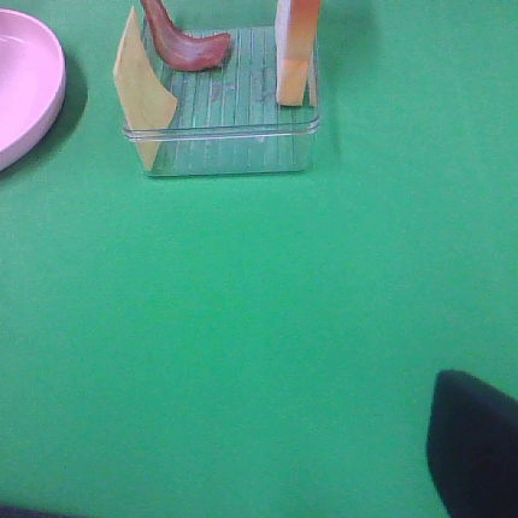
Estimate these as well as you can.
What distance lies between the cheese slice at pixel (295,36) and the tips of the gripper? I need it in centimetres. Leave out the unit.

35.1

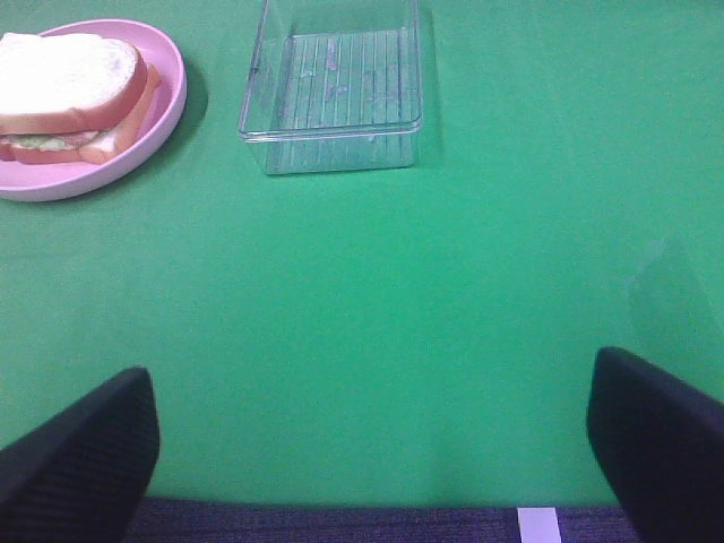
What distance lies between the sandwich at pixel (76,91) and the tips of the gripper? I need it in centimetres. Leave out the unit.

43.0

